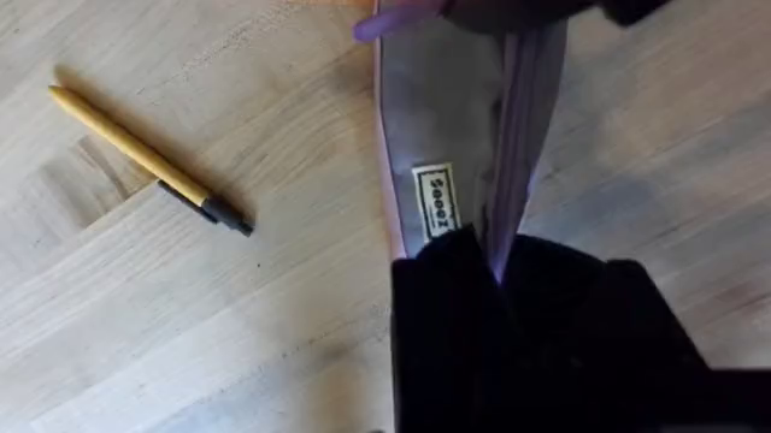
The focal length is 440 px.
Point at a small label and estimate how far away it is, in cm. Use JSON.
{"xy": [435, 188], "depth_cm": 21.4}
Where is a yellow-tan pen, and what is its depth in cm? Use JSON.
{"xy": [177, 184], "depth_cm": 26.5}
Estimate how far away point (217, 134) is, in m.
0.267
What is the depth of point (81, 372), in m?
0.305
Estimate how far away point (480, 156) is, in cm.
20.3
